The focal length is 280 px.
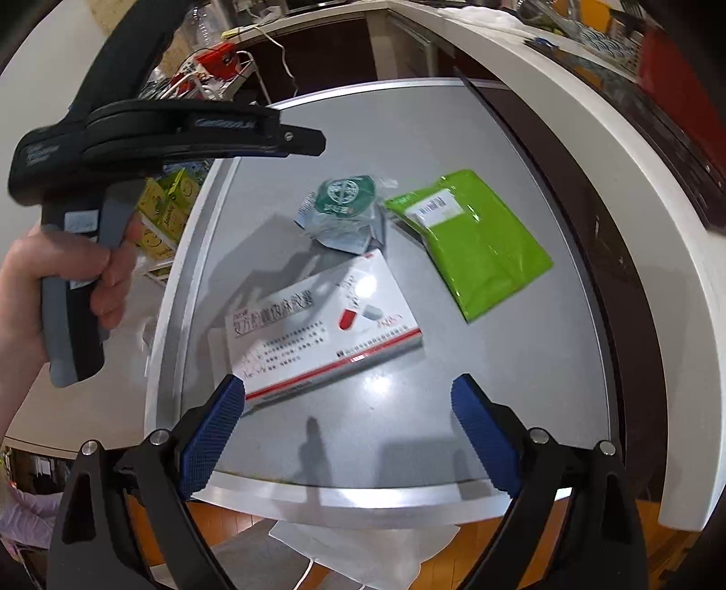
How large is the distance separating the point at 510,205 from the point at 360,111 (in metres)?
0.243

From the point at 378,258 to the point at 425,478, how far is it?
0.492 ft

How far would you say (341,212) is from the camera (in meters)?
0.199

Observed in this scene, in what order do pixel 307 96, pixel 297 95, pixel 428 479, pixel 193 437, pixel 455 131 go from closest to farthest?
pixel 193 437 → pixel 428 479 → pixel 455 131 → pixel 307 96 → pixel 297 95

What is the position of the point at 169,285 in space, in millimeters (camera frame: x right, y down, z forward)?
(-175, -19, 231)

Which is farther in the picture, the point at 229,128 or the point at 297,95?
the point at 297,95

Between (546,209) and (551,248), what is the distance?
46 millimetres

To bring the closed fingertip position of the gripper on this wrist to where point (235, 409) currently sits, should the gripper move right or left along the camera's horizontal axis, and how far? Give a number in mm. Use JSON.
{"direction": "left", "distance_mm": 47}

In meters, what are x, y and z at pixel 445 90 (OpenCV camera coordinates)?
(0.148, -0.326, 0.312)

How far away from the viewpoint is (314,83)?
3.282 ft

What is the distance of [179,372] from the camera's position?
0.688 feet

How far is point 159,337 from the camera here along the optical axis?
208 millimetres

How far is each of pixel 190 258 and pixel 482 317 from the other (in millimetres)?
268

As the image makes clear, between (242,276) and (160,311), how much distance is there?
0.294 ft

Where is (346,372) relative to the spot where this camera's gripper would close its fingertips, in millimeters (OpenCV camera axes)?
(-2, 9, 54)

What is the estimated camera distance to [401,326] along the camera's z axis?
16.7cm

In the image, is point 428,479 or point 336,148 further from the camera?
point 336,148

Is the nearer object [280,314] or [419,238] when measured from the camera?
[280,314]

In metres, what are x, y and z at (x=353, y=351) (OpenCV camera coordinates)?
(0.003, 0.028, 0.167)

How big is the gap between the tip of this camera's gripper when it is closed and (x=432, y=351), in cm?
7.3

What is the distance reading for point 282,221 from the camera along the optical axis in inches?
9.99

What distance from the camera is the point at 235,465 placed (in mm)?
170

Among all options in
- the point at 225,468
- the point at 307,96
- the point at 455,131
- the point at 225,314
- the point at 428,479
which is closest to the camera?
the point at 428,479

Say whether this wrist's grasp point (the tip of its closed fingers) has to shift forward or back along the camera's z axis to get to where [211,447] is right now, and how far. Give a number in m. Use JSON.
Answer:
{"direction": "back", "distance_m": 0.051}

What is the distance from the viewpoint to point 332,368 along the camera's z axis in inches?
6.51

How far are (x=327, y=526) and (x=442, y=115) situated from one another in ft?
1.420

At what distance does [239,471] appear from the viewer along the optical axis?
168 mm
